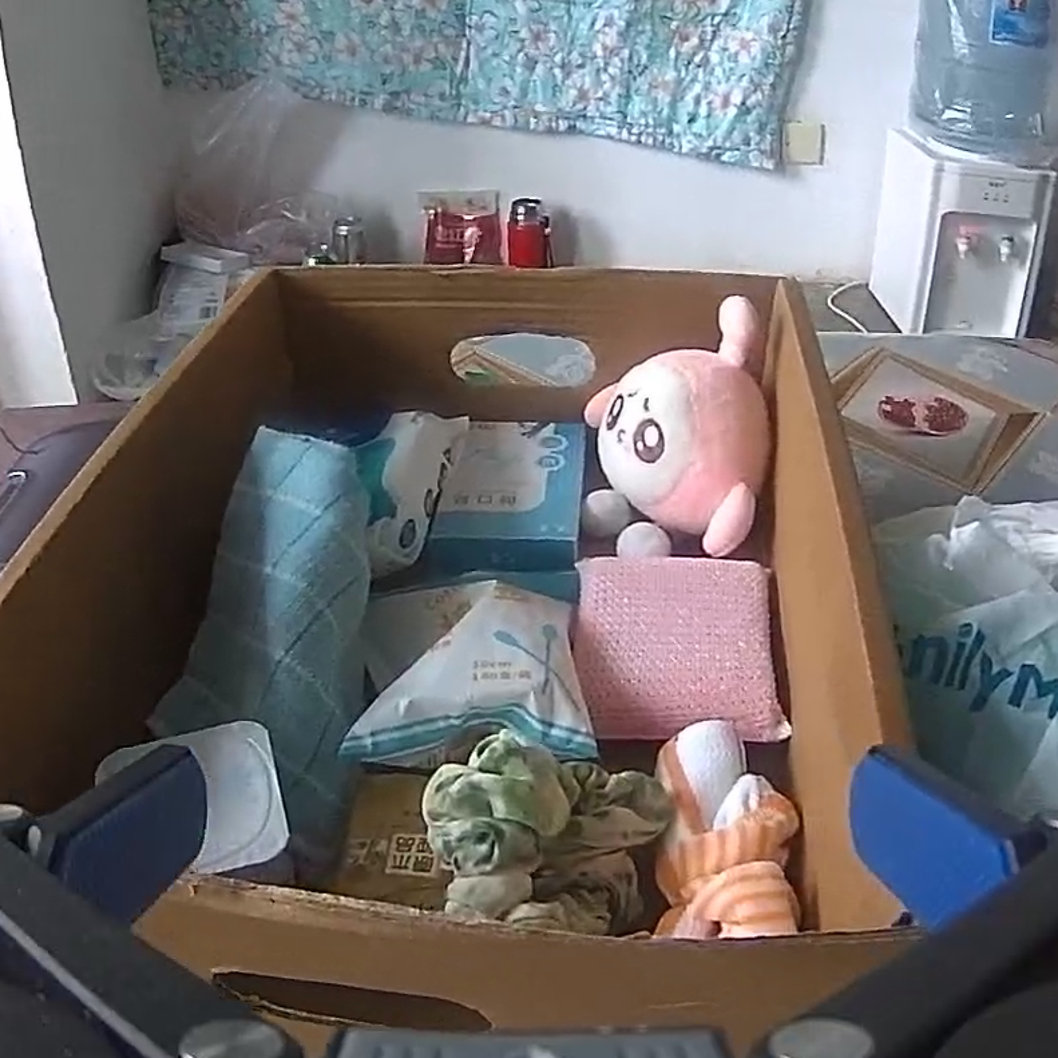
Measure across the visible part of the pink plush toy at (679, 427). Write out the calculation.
True span ≈ 8.2 cm
Edge pixels: (596, 428), (768, 426)
Span in pixels = √((768 − 596)² + (428 − 426)²) = 172 px
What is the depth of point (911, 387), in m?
0.613
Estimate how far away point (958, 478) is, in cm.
53.1
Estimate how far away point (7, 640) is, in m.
0.276
